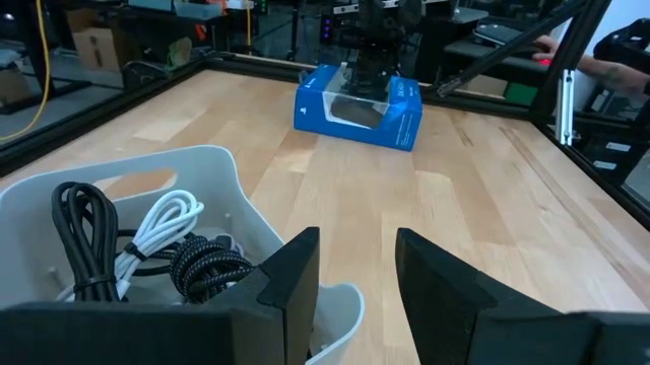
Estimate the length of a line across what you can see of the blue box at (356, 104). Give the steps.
Physical size ≈ 19.0 cm
Opposite edges: (296, 93), (421, 117)
Size in pixels = √((421 - 296)² + (117 - 93)²) = 127 px
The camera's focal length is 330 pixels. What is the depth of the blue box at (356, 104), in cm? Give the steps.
Depth = focal length · physical size / size in pixels = 330 · 19.0 / 127 = 49.4 cm
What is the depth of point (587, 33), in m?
0.61
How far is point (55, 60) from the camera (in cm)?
376.7
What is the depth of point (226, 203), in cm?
29.2
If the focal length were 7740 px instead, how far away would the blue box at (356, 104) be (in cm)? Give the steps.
Depth = focal length · physical size / size in pixels = 7740 · 19.0 / 127 = 1158.0 cm
